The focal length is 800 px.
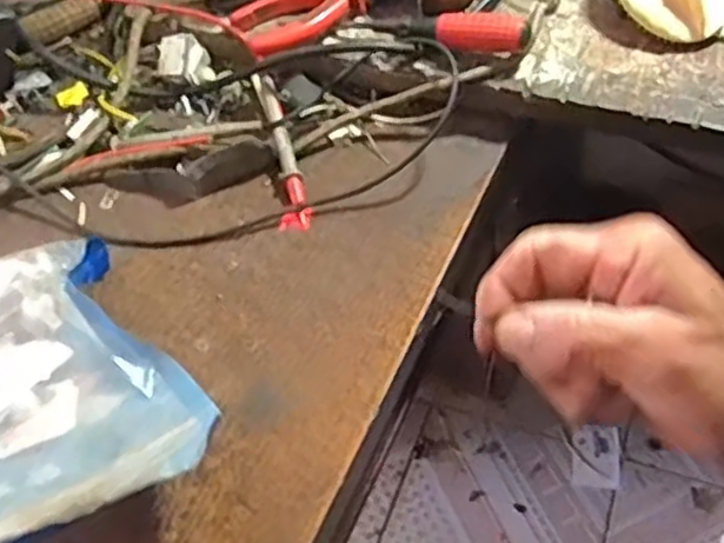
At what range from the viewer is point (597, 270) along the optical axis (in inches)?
11.64

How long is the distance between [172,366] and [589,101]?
28.2 centimetres

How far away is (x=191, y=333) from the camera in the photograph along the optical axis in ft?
1.431

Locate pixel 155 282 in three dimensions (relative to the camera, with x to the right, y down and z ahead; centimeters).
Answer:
(-11.3, 0.5, 46.0)

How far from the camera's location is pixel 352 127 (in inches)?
20.45

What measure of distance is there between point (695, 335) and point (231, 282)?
0.862 ft

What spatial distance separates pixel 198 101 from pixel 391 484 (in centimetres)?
82.5

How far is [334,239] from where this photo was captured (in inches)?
18.47

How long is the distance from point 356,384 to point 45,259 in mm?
176

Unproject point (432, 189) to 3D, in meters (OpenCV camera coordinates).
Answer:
(0.044, -0.051, 0.485)

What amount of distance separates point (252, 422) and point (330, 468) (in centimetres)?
4.6

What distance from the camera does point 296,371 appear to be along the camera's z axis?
1.361ft

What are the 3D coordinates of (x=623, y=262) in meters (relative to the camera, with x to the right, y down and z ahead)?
(0.098, -0.004, 0.290)

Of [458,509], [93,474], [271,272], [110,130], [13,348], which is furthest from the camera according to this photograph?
[458,509]

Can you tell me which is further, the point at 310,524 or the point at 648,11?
the point at 648,11

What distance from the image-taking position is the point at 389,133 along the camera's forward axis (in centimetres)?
51.9

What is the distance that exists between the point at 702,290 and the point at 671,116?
20.5 cm

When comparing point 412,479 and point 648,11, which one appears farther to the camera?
point 412,479

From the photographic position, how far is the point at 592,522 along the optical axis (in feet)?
3.756

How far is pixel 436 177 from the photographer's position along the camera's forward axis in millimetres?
490

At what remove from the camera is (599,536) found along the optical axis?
1.134 m

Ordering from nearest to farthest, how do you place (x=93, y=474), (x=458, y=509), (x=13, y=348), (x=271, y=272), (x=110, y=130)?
(x=93, y=474)
(x=13, y=348)
(x=271, y=272)
(x=110, y=130)
(x=458, y=509)

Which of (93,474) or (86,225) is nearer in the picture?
(93,474)
